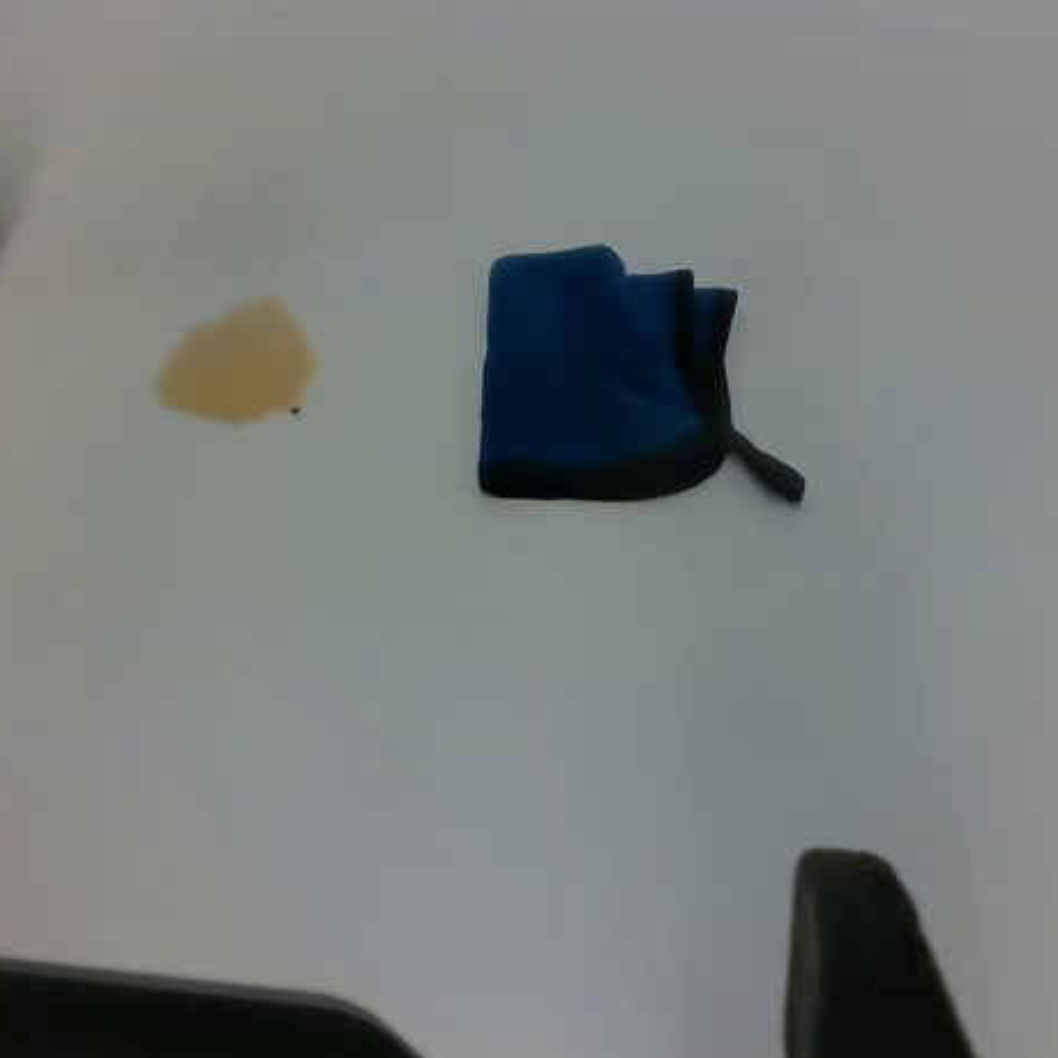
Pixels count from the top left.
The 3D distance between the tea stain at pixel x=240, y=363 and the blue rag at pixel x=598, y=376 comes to 15.7 cm.
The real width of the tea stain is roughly 6.9 cm.
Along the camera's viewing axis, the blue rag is 59.0 cm out.
